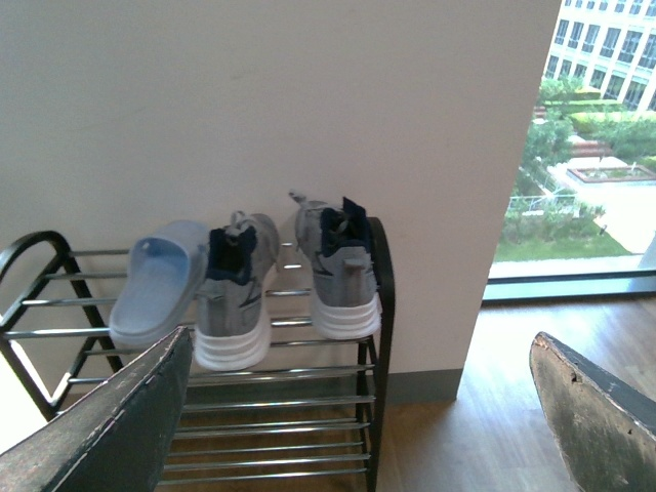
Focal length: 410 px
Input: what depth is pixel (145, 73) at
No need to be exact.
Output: Roughly 53 centimetres from the viewpoint.
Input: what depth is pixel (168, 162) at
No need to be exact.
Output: Roughly 61 centimetres from the viewpoint.
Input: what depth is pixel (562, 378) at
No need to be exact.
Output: Roughly 9 centimetres from the viewpoint.
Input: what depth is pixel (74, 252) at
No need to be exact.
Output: Roughly 65 centimetres from the viewpoint.
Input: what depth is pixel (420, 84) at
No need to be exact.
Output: Roughly 56 centimetres from the viewpoint.
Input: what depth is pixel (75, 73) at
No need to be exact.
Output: Roughly 53 centimetres from the viewpoint.
